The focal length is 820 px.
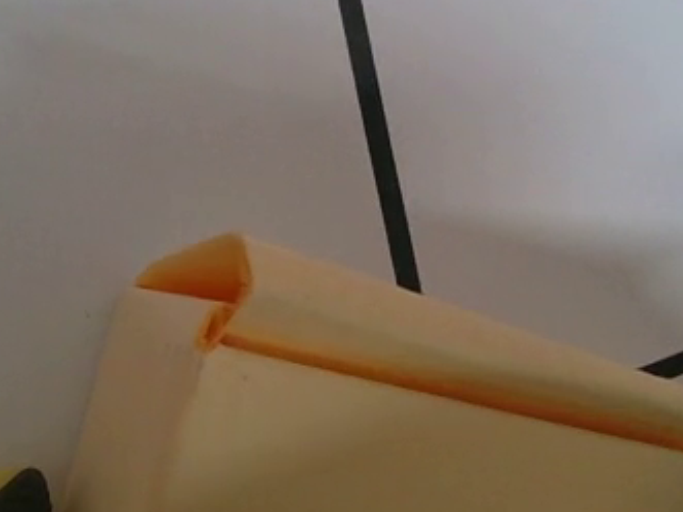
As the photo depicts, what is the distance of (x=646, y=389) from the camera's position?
0.294 ft

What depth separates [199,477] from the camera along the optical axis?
6.8 cm

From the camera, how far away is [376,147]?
0.122m

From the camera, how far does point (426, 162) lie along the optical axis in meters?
0.126

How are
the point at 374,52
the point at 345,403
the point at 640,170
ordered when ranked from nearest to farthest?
1. the point at 345,403
2. the point at 374,52
3. the point at 640,170

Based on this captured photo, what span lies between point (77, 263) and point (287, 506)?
0.158 ft

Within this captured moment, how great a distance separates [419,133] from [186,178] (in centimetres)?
3.7

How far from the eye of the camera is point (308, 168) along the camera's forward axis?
11.8 cm

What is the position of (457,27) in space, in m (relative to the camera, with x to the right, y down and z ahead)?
(0.019, -0.037, 0.129)

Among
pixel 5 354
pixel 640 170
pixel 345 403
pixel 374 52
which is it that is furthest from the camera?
pixel 640 170

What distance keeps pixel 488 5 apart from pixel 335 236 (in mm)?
47

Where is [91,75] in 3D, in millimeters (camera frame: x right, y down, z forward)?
(-32, -23, 106)

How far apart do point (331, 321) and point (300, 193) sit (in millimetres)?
49

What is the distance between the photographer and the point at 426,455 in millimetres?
77

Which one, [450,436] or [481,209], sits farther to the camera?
[481,209]

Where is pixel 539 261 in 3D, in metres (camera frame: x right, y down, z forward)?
(0.033, 0.001, 0.134)

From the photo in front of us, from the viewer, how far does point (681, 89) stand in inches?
5.88

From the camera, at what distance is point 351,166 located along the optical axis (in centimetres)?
12.1

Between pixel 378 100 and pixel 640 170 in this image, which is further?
pixel 640 170

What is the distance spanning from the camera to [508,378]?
0.263ft

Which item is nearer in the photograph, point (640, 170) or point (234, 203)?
point (234, 203)
